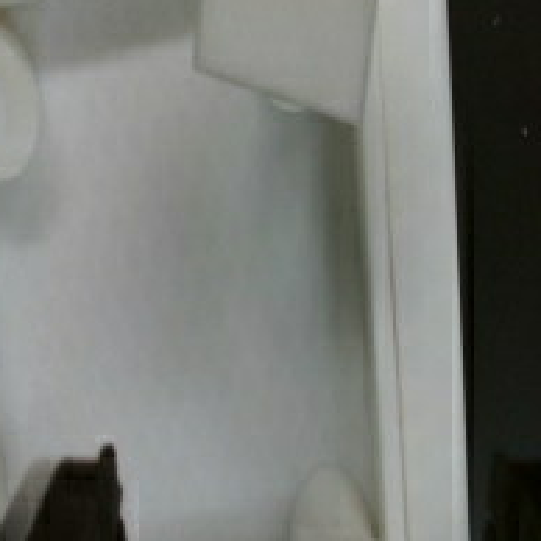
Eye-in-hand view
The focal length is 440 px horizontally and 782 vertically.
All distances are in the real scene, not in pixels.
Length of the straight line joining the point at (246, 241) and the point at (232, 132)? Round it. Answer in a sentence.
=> The actual distance between the point at (246, 241) and the point at (232, 132) is close to 1 in.
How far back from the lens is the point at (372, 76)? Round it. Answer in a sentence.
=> The distance between the camera and the point at (372, 76) comes out to 5 in.
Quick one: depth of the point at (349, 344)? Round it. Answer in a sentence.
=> The distance from the camera to the point at (349, 344) is 7 in.
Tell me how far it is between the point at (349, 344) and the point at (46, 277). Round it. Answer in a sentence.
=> The distance from the point at (349, 344) to the point at (46, 277) is 5 in.
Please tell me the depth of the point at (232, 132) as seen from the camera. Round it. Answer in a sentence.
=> From the lens, the point at (232, 132) is about 6 in away.
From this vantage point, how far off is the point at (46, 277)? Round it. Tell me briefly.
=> The point at (46, 277) sits 7 in from the camera.
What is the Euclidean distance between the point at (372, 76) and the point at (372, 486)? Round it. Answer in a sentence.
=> As the crow flies, the point at (372, 76) to the point at (372, 486) is 4 in.
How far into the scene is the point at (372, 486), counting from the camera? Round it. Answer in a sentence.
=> The camera is separated from the point at (372, 486) by 7 in.
